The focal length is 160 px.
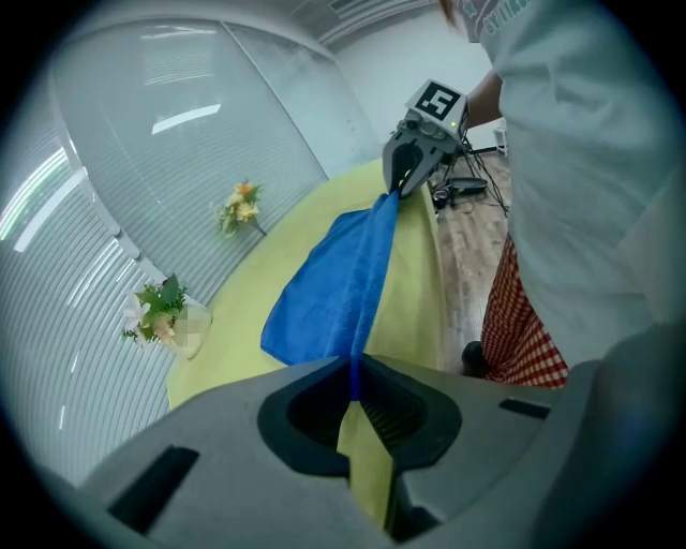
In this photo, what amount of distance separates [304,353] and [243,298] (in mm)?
253

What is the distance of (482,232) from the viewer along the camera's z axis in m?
1.074

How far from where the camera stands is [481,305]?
30.41 inches

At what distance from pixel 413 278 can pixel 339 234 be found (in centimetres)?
15.4

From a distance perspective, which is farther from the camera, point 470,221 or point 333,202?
point 470,221

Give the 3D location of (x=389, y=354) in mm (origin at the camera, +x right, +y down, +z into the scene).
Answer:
(34, 65, 121)

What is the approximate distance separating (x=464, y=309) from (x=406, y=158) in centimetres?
90.7

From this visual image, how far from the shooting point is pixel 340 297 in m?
0.176

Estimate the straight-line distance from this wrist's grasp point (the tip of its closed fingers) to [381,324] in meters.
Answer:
0.041

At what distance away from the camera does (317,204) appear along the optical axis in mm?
566

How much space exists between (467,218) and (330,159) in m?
1.305

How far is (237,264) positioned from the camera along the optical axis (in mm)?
544

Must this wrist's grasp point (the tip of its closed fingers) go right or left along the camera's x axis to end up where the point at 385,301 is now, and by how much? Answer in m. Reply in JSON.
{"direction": "right", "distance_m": 0.029}

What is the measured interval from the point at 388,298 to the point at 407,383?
0.095 m

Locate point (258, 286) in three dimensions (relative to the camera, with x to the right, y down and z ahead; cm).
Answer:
(-19.0, 2.8, 32.0)

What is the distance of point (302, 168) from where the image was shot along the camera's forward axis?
86.1cm

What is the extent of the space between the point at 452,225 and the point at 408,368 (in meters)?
1.590

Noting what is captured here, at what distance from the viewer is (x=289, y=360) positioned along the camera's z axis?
15.2cm

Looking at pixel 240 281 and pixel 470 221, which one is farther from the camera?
pixel 470 221

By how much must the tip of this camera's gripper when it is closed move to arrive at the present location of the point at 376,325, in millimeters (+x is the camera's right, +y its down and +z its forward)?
(19, -6, 34)

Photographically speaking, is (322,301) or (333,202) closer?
(322,301)

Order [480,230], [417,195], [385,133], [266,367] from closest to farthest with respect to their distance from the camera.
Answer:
1. [266,367]
2. [417,195]
3. [480,230]
4. [385,133]

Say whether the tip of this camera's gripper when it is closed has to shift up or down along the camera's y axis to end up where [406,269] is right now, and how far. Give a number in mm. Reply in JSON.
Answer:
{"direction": "up", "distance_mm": 58}

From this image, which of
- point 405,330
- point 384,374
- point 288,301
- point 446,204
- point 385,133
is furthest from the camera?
point 385,133

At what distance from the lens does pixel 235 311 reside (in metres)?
0.303

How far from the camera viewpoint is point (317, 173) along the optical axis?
3.205 ft

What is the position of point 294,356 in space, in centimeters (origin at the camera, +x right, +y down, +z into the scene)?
(-5.6, 8.6, 15.4)
